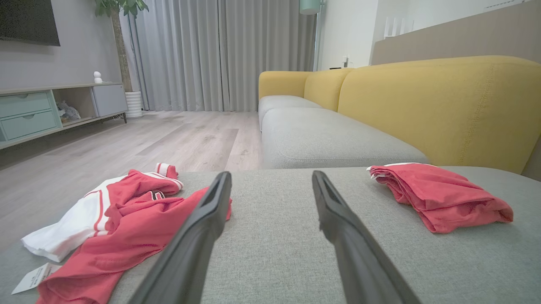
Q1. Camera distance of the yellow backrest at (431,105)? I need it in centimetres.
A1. around 76 centimetres

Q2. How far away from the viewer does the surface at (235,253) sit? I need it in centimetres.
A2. around 24 centimetres

